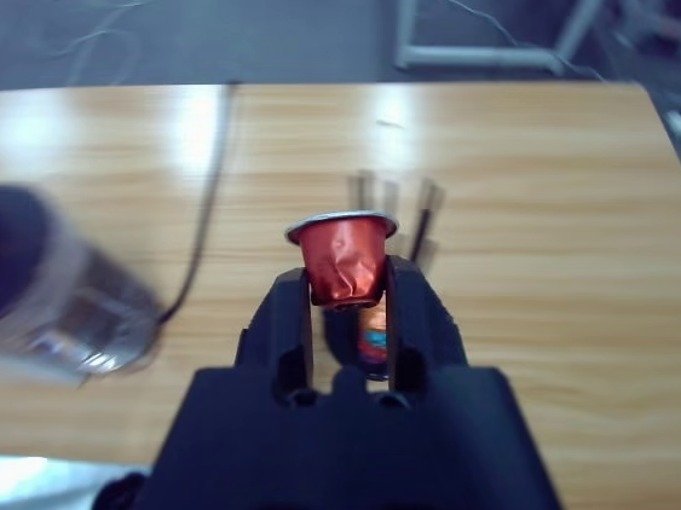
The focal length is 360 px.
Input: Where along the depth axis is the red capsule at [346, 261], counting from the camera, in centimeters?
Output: 11.2 cm
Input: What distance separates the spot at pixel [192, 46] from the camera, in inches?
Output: 72.3 in
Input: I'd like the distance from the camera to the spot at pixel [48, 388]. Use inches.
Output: 13.4 in
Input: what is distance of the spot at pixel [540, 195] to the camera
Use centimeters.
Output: 43.6 cm
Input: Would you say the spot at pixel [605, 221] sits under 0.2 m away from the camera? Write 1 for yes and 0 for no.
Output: 0
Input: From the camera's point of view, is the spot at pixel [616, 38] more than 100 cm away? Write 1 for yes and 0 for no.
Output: 1
